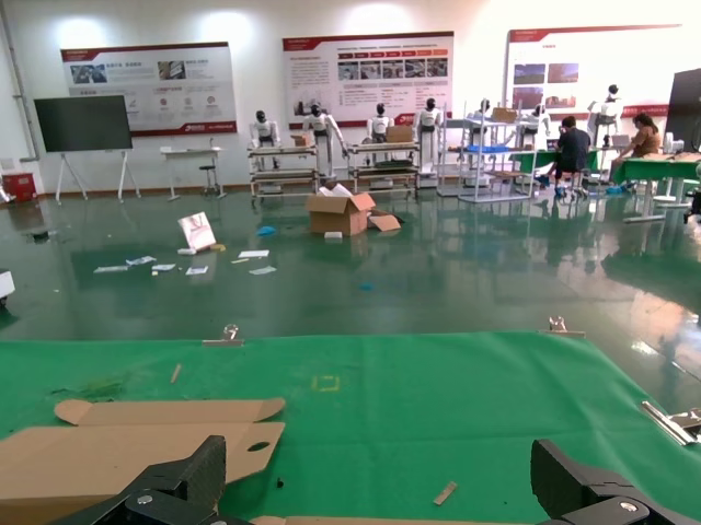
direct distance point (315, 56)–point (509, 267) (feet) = 16.3
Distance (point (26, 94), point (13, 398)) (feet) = 26.7
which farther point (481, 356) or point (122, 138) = point (122, 138)
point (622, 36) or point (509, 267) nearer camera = point (509, 267)
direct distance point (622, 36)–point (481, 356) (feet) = 25.6
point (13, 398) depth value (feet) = 2.0
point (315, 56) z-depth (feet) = 22.4
